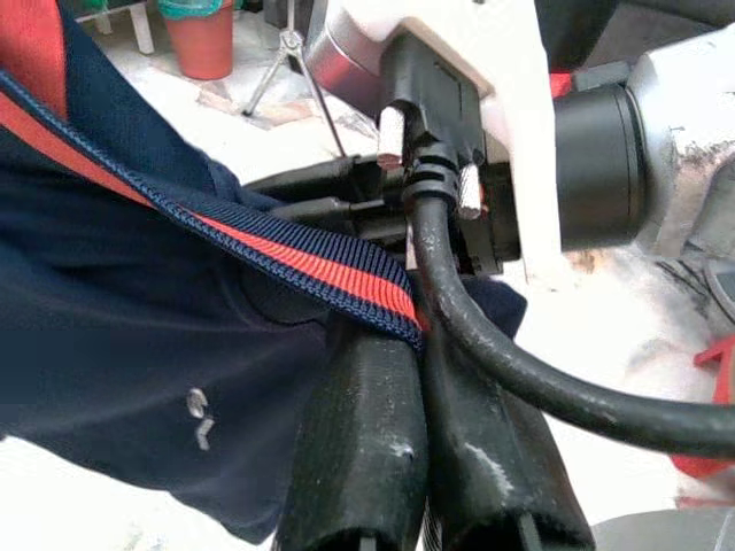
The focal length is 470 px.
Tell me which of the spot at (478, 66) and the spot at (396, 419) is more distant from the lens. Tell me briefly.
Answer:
That's the spot at (478, 66).
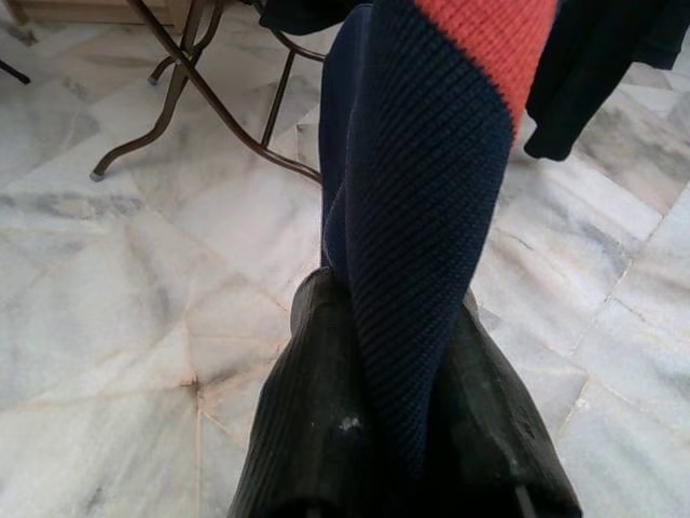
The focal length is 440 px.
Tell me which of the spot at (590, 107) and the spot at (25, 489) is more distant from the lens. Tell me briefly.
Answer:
That's the spot at (590, 107).
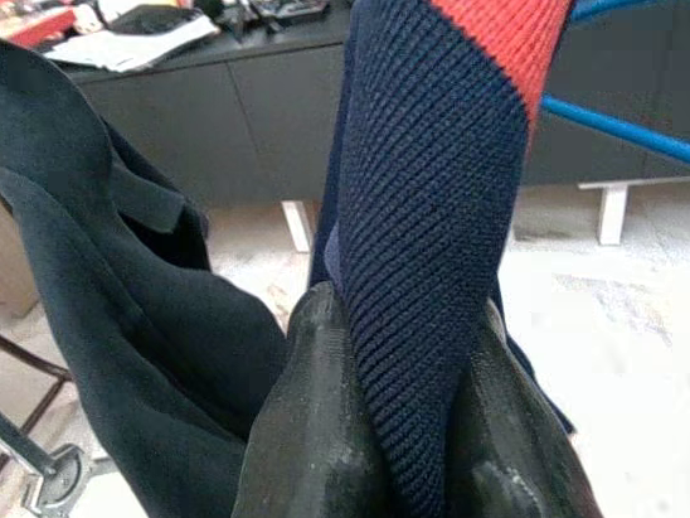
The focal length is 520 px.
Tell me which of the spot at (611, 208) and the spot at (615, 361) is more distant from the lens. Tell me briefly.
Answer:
That's the spot at (611, 208).
